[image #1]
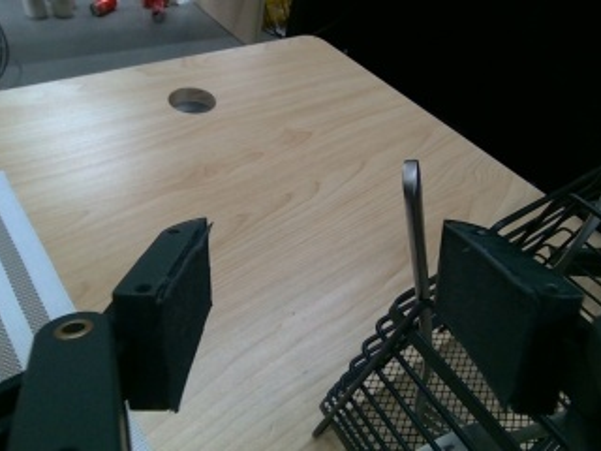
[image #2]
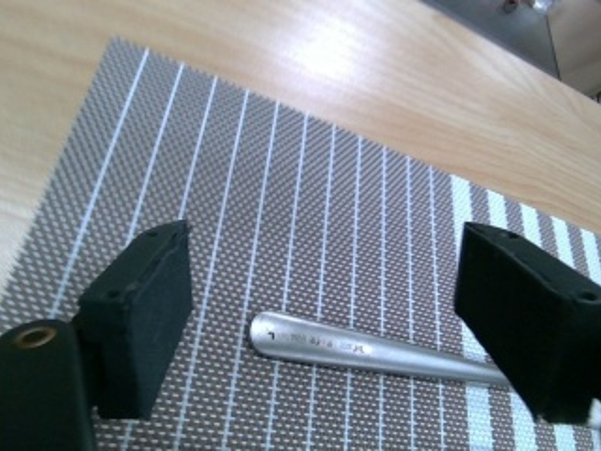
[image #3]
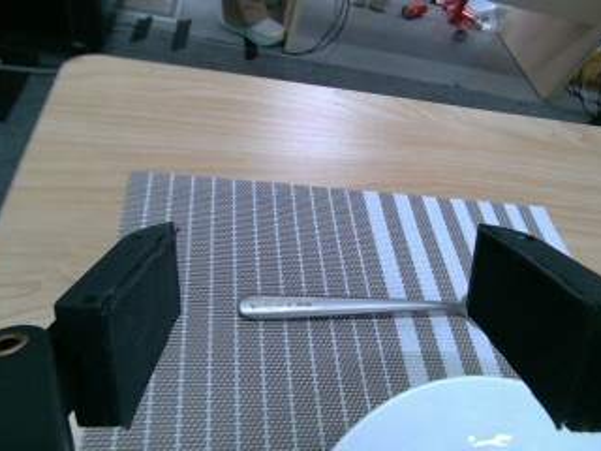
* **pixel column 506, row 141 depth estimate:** 14 inches
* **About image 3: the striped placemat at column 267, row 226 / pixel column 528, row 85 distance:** 80 inches
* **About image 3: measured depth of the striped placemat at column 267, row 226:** 10 inches
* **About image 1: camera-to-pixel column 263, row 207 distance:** 13 inches
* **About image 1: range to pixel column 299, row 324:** 11 inches
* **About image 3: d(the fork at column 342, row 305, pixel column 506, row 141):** 9 inches
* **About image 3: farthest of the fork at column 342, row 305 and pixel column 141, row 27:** pixel column 141, row 27
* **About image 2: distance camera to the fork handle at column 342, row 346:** 5 inches
